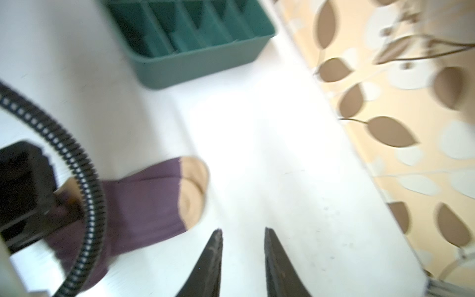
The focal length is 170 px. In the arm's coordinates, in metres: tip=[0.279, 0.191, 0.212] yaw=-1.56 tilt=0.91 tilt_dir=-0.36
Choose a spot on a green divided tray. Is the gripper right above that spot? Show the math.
Green divided tray: pixel (182, 40)
Where the gripper would land: (187, 221)
Error right in the image ~ -0.048 m
Error up in the image ~ 0.331 m
Image right, in the arm's axes = (cos(yaw), sin(yaw)) = (cos(-1.56), sin(-1.56)) = (0.011, -1.000)
Image up, in the arm's axes = (-sin(yaw), cos(yaw)) = (1.000, 0.011)
Move = error right * image right + error up * image up = -0.048 * (0.011, -1.000) + 0.331 * (1.000, 0.011) = (0.330, 0.052) m
Target = tip + move = (0.279, 0.191) + (0.330, 0.052) = (0.609, 0.243) m
Distance to move = sqrt(0.330**2 + 0.052**2) = 0.334 m
Lined up (within 0.02 m)? 0.334 >= 0.02, so no
